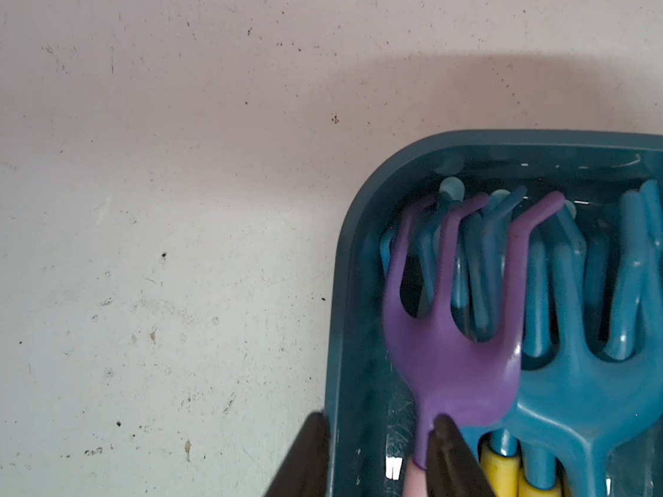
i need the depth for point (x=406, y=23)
0.205 meters
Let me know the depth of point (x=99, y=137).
0.253 meters
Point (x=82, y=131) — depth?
0.256 meters
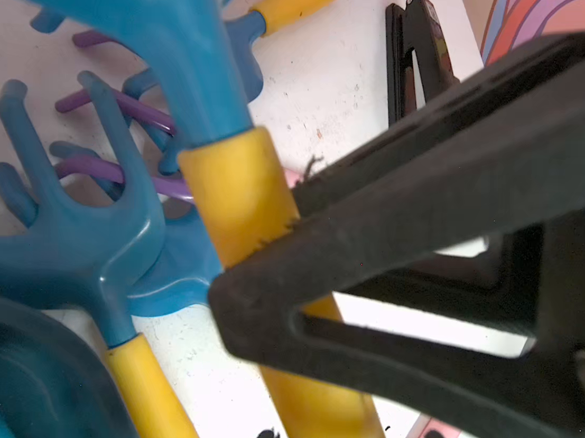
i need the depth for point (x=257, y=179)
0.076 meters
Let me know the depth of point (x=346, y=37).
0.306 meters
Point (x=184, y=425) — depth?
0.172 meters
